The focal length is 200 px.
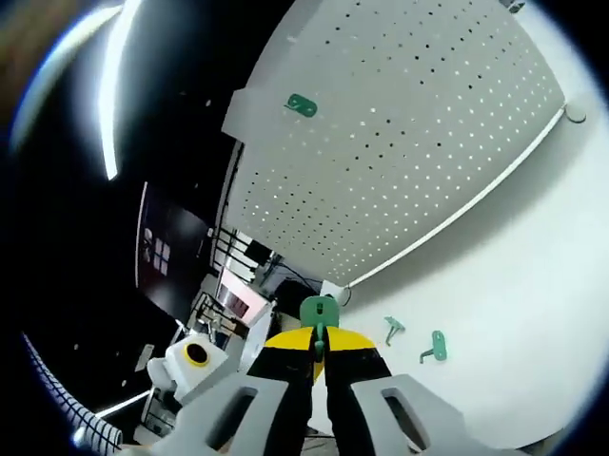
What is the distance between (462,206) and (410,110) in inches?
7.35

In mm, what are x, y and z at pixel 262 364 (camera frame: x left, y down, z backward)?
(21, 50, -63)

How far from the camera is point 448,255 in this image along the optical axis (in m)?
0.280

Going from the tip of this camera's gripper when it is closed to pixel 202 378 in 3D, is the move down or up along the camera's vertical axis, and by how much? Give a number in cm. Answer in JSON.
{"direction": "down", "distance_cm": 7.6}

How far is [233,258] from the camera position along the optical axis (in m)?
5.515

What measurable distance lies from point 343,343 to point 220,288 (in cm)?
87.4

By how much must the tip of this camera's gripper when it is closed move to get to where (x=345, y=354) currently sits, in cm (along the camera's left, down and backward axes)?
(-0.1, -0.5, 5.5)

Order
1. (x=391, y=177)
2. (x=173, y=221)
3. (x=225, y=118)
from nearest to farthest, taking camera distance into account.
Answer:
(x=391, y=177)
(x=173, y=221)
(x=225, y=118)

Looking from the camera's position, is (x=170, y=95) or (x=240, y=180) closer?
(x=240, y=180)

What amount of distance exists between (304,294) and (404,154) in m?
2.529

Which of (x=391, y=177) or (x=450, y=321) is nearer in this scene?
(x=450, y=321)

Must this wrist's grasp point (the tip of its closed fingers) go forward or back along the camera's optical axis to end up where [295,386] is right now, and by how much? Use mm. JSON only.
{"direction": "back", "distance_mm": 75}

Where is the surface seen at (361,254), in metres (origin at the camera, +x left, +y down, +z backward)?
(-0.096, 0.045, -0.427)

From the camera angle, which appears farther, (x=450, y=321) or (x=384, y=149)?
(x=384, y=149)

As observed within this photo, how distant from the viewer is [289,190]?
1.175 feet

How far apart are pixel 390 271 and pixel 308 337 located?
0.359 meters

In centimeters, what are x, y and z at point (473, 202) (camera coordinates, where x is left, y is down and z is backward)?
(-27.2, -5.3, -26.9)

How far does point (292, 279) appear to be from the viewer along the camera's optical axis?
2600mm

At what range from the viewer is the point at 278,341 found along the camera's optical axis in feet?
0.274

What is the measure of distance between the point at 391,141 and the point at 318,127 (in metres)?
0.107

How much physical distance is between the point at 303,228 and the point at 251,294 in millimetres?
446

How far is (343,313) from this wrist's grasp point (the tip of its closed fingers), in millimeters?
389

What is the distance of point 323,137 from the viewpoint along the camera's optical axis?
0.273 metres

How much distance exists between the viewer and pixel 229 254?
5558 mm

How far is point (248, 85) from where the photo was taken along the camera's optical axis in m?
2.214

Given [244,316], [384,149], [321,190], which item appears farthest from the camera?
[244,316]

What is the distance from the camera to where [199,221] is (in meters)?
0.563
